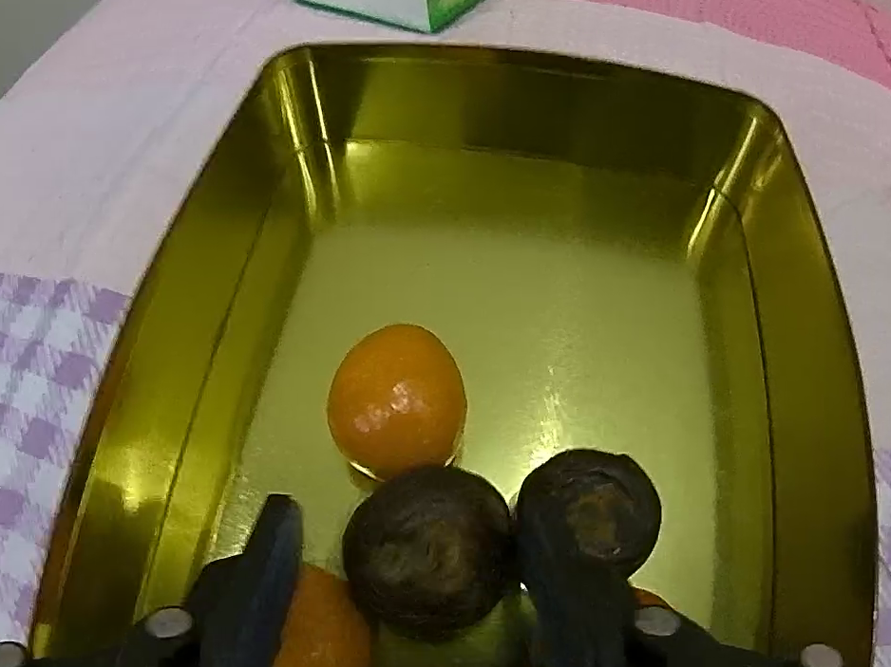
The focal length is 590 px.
Prompt: Of the two, the dark round fruit at (427,547) and the gold tin tray at (613,248), which one is farther back?
Response: The gold tin tray.

Prompt: Any idea how wide the dark round fruit at (427,547) is, in centimeters?
Response: Around 4.0 cm.

Prompt: how far apart the gold tin tray at (613,248) and the dark round fruit at (427,547)
Measure in centimeters.
Response: Around 12.1 cm.

